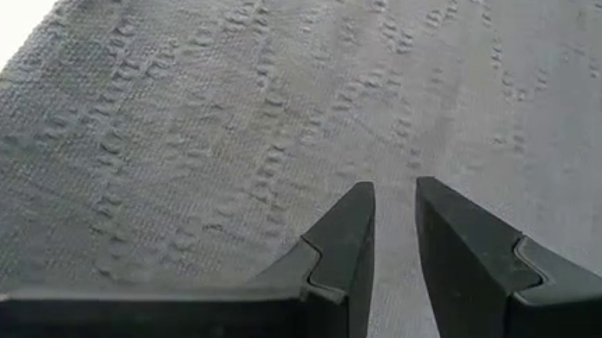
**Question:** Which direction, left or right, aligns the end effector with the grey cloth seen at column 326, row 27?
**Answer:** left

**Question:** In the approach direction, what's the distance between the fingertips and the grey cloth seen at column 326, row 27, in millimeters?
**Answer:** 134mm

